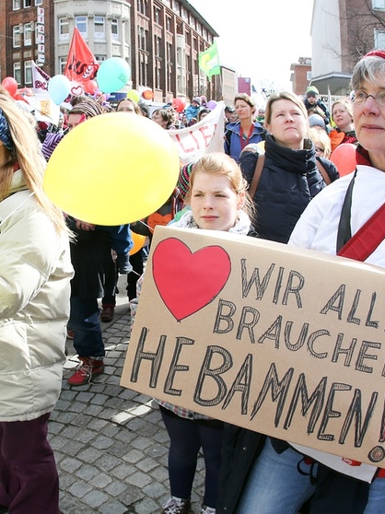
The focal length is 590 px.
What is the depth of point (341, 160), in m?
4.172
